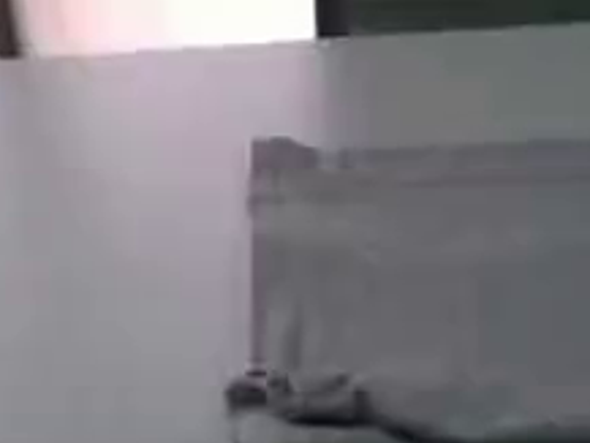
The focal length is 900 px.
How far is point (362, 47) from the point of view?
2.333ft

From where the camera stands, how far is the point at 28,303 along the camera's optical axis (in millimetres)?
399

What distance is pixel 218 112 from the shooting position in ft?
1.98

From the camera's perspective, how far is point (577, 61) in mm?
648

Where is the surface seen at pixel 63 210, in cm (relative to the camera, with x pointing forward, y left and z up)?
(48.3, 12.7, 0.6)

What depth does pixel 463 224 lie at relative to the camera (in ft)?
1.43

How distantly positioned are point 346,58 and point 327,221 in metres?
0.28

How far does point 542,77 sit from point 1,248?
1.236 feet

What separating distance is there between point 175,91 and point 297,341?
1.112 ft

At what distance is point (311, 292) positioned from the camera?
388 millimetres

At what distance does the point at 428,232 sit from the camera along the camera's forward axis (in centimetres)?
43.0

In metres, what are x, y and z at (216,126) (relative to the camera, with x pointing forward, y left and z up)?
(0.583, 0.052, 0.060)

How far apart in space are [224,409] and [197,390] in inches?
0.65

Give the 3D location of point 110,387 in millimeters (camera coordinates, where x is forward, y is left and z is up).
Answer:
(338, 72, -64)

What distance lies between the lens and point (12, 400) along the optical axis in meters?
0.33

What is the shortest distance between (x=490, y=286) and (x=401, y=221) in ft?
0.24

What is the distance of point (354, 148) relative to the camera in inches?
20.91

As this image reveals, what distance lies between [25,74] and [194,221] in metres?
0.33
